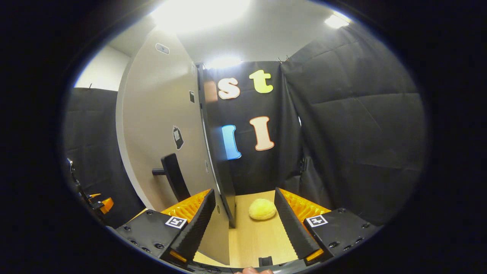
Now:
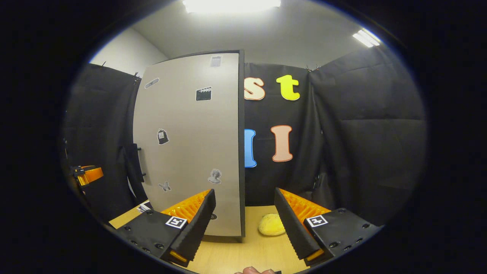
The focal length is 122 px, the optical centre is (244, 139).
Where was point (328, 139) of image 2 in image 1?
[305, 124]
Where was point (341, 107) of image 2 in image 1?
[312, 92]
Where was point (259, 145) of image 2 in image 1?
[241, 138]
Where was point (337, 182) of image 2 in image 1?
[320, 164]
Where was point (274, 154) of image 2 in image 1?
[256, 143]
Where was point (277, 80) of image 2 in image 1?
[250, 76]
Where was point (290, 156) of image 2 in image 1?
[271, 144]
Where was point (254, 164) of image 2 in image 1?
[239, 155]
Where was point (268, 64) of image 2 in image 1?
[240, 62]
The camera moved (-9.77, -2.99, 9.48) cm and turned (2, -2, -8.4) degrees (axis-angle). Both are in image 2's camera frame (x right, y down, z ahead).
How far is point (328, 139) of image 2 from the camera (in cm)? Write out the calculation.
Match in image 1: (305, 124)
Lens distortion: too large to triangulate
Depth by eye ~ 70.4 cm
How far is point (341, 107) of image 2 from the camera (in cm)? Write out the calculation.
Match in image 1: (312, 92)
Lens distortion: too large to triangulate
Depth by eye ~ 56.6 cm
